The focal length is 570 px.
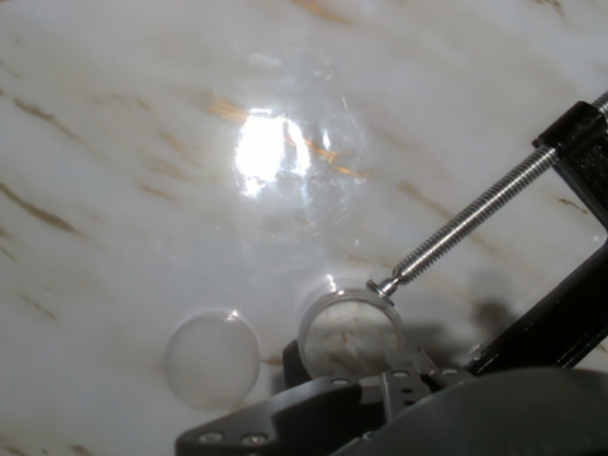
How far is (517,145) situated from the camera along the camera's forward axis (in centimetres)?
40.8

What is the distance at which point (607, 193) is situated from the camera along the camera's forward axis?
40.0cm

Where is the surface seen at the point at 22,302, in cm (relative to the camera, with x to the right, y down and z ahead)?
(-19.9, 5.2, 40.7)

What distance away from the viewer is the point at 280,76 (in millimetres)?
407

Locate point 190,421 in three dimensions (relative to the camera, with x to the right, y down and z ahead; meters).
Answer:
(-0.080, 0.137, 0.408)

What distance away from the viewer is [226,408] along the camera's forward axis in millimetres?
407

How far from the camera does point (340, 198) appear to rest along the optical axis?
1.336ft

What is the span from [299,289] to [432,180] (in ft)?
0.40

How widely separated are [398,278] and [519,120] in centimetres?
14.1

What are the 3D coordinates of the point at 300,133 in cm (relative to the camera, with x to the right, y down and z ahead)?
(-0.2, -6.7, 40.7)

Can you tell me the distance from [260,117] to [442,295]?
0.18 metres

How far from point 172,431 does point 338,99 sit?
26.3cm

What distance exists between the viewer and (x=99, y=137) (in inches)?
16.04

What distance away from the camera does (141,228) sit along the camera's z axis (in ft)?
1.34

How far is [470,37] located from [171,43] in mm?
212

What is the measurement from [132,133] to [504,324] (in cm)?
29.8

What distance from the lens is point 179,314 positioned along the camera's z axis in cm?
40.7

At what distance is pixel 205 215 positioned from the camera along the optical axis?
1.337 ft
